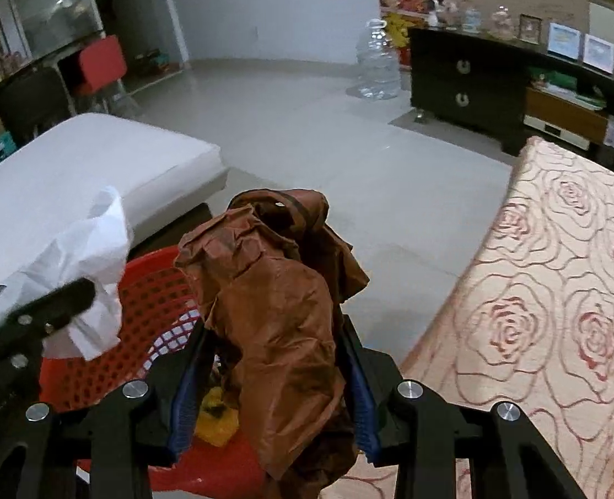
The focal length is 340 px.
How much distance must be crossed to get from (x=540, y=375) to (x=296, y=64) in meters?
2.494

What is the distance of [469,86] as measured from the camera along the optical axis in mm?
1114

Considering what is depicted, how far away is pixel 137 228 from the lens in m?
0.460

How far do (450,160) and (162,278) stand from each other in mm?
1155

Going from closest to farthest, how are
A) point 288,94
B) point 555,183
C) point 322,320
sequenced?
point 322,320
point 555,183
point 288,94

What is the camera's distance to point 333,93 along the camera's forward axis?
70.26 inches

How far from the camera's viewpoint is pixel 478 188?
3.366ft

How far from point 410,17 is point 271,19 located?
1.138m

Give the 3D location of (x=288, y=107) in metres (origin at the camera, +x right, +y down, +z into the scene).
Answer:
(-0.088, -0.754, 1.707)

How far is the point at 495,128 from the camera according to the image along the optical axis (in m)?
1.149

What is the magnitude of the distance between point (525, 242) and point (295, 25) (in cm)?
230.7

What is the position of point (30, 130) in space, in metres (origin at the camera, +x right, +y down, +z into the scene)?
(-1.805, -0.795, 1.595)

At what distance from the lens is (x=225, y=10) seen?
228.3 centimetres

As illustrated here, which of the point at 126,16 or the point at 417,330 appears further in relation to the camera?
the point at 126,16

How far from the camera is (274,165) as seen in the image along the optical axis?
50.33 inches

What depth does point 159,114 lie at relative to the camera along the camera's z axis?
6.773 ft

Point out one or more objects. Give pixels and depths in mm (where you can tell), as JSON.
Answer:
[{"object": "brown paper bag", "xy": [276, 322], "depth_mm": 91}, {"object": "counter", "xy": [580, 295]}]

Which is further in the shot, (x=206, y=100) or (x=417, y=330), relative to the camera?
(x=206, y=100)
